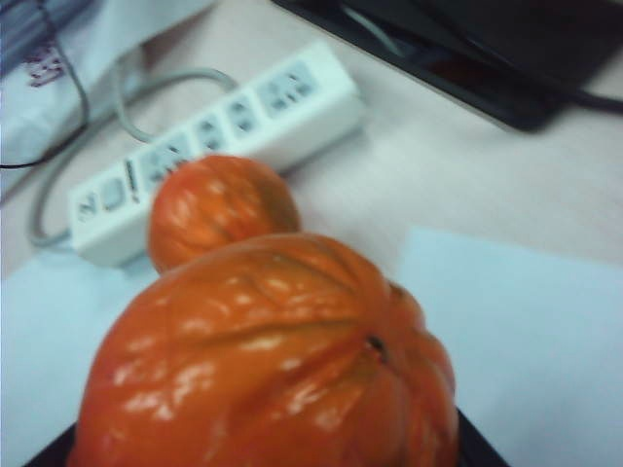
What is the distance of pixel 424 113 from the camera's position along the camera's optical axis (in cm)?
26.6

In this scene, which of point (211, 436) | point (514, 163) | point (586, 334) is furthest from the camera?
point (514, 163)

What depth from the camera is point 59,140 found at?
36.6 centimetres

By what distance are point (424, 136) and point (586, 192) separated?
0.289ft

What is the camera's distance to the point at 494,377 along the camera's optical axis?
0.188 metres

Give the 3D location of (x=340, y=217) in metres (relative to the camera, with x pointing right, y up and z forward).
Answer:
(0.013, 0.008, 0.253)

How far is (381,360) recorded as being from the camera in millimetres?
75

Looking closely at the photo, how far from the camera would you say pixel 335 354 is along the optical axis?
0.237 ft

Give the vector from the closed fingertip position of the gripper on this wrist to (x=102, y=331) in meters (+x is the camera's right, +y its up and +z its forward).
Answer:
(-0.124, -0.024, 0.180)

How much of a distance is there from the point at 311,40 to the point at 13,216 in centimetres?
28.1

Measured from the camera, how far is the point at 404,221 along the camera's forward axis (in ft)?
0.779

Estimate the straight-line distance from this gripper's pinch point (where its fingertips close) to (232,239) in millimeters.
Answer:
106

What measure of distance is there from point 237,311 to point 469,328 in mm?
153

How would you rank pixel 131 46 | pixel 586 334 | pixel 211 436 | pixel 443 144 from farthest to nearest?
pixel 131 46
pixel 443 144
pixel 586 334
pixel 211 436

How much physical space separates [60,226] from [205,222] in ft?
0.667

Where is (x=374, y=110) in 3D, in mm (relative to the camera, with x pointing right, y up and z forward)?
(36, 77, 281)

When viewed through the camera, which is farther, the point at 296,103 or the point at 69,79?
the point at 69,79

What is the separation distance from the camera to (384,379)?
0.073 metres

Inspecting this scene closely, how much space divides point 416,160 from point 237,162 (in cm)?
10.4

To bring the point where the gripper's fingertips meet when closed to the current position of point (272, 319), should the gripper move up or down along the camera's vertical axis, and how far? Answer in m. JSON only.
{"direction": "up", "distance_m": 0.022}

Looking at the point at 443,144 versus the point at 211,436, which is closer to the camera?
the point at 211,436

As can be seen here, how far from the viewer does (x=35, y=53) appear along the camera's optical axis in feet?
1.351

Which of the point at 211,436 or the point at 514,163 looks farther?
the point at 514,163

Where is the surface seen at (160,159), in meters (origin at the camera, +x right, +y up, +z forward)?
(-0.098, 0.045, 0.276)

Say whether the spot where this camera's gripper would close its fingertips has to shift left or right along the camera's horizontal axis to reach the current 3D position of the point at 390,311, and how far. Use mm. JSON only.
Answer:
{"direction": "right", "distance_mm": 23}

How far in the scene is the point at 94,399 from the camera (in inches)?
2.85
